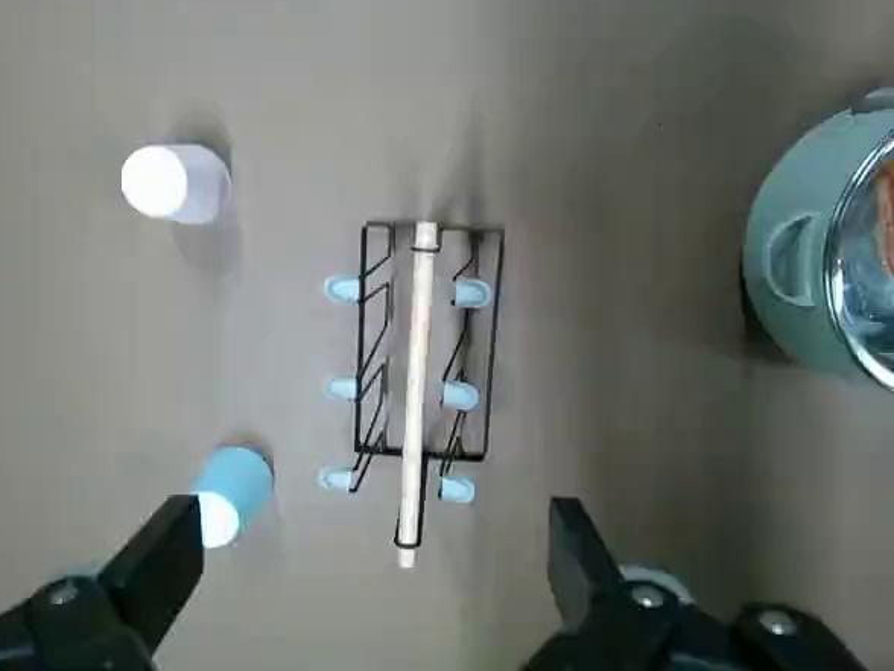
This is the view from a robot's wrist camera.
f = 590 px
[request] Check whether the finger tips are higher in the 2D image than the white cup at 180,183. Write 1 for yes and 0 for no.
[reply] 0.
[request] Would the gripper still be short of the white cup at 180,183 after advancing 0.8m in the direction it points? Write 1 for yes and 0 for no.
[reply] 0
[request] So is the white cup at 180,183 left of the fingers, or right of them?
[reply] Horizontally, the white cup at 180,183 is offset from the gripper to the left.
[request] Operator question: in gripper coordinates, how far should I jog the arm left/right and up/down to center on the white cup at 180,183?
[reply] To line the gripper up with the white cup at 180,183 in its own frame, it should move 0.187m left and 0.116m up.
